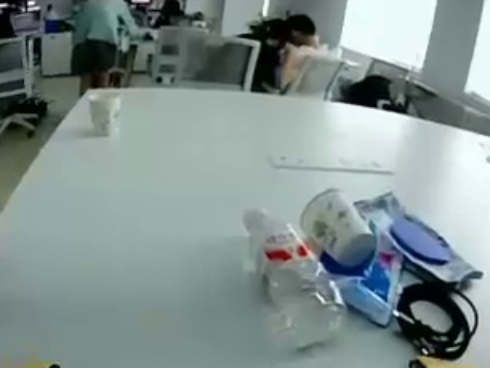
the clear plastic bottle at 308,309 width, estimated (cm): 5.7
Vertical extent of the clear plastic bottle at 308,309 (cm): 5.5
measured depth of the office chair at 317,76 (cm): 197.0
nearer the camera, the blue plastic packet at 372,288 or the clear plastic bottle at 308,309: clear plastic bottle
